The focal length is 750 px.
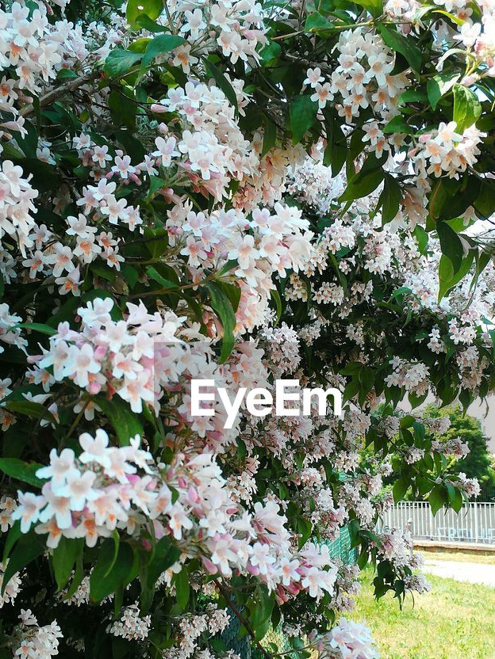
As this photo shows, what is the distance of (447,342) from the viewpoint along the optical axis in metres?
3.00

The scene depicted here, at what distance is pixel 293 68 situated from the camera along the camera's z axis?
4.87ft

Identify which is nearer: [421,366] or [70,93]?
[70,93]

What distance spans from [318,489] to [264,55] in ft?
6.94

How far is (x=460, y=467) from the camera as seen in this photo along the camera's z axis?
20.4 metres

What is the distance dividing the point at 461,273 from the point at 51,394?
2.61 feet

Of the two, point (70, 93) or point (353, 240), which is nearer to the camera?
point (70, 93)

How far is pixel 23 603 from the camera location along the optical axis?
1968 mm

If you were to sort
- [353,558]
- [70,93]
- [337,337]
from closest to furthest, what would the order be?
[70,93]
[337,337]
[353,558]

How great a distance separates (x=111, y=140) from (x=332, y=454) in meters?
2.31

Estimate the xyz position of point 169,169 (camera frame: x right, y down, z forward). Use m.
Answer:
(-0.13, -0.26, 1.27)

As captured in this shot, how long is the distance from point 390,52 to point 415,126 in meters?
0.13

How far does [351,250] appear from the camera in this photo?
3.01 metres

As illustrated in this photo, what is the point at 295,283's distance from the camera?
105 inches

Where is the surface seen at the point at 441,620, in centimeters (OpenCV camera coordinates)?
(224, 336, 831)

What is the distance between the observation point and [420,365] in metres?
3.01

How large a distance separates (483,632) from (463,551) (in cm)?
1021

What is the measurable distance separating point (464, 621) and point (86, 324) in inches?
338

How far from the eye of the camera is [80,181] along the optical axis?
1.39 m

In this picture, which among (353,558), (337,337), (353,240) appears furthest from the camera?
(353,558)

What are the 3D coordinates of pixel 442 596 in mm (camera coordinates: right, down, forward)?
(2673, 3668, 9892)

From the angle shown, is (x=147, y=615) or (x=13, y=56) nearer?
(x=13, y=56)

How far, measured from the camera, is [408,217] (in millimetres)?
1461
